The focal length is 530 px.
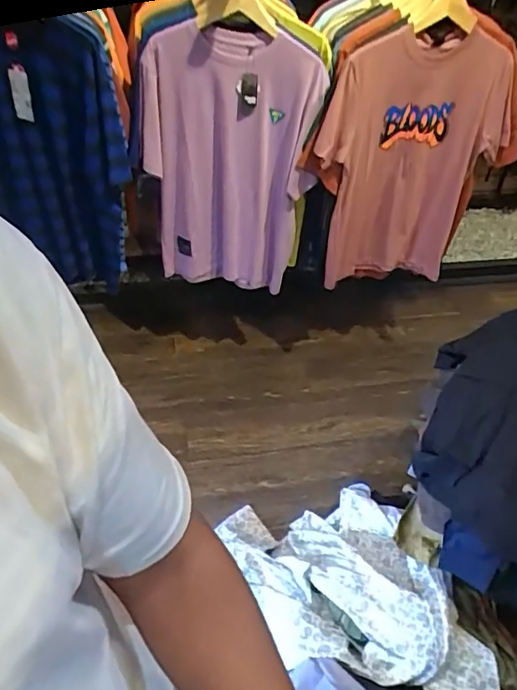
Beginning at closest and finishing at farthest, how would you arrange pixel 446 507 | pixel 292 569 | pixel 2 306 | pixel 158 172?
1. pixel 2 306
2. pixel 446 507
3. pixel 292 569
4. pixel 158 172

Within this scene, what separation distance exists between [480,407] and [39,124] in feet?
4.26

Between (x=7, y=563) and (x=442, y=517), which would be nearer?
(x=7, y=563)

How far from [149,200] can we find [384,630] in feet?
4.40

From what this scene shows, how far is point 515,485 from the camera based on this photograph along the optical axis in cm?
103.7

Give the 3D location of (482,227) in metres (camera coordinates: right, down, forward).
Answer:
(0.985, -0.517, 2.344)

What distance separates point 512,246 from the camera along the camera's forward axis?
2.25 metres

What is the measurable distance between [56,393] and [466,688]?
1.23 metres

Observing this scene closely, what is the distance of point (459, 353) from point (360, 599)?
631mm

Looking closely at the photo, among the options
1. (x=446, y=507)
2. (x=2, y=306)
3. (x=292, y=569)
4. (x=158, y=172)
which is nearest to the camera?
(x=2, y=306)

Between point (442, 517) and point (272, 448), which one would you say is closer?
point (442, 517)

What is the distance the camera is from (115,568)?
0.38m

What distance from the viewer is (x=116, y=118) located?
144.3cm

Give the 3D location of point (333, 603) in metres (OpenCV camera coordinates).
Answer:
(0.181, 0.623, 1.286)

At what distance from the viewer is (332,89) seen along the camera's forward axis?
148.4 centimetres

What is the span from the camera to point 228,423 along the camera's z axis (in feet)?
5.97

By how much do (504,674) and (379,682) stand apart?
0.28 metres

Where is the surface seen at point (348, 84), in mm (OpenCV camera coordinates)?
(262, -757, 1553)

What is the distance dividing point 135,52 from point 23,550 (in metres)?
1.52

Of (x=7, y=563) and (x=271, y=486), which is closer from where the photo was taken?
(x=7, y=563)

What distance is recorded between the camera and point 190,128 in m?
1.52

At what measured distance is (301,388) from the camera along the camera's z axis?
1888mm

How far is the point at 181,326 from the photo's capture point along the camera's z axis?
6.643 ft
